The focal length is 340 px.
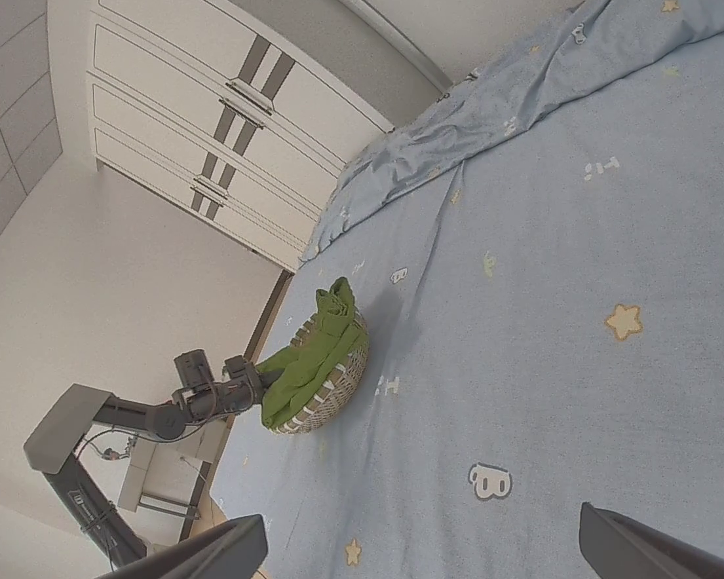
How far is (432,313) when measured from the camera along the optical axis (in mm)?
508

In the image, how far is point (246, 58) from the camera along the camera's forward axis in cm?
126.5

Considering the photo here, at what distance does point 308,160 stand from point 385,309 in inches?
49.87

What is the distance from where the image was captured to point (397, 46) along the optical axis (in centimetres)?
149.5

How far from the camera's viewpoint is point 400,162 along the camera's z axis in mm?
906

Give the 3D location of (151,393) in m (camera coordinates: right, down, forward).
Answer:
(-2.024, 0.899, 2.884)

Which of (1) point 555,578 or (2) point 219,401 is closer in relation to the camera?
(1) point 555,578

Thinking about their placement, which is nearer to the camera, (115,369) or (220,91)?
(220,91)

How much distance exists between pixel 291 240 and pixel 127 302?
76.49 inches

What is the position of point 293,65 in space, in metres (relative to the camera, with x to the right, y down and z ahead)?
(-0.286, -0.879, 1.246)

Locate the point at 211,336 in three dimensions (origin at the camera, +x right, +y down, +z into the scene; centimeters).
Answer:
(-151.3, 42.8, 329.9)

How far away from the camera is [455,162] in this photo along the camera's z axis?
0.73 metres

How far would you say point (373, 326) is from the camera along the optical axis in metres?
0.64

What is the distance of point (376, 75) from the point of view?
1.38 metres

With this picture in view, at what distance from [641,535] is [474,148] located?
29.42 inches

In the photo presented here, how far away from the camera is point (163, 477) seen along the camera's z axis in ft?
8.92

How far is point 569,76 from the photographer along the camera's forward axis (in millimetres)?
499

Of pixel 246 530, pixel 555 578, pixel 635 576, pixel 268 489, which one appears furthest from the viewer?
pixel 268 489

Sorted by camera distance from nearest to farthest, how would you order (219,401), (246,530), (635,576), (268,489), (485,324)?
(635,576) → (246,530) → (485,324) → (219,401) → (268,489)

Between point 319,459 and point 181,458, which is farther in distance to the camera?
point 181,458

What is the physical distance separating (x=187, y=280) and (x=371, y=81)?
108.92 inches

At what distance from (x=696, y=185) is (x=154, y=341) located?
12.046 ft

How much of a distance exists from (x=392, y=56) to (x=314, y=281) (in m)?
1.16
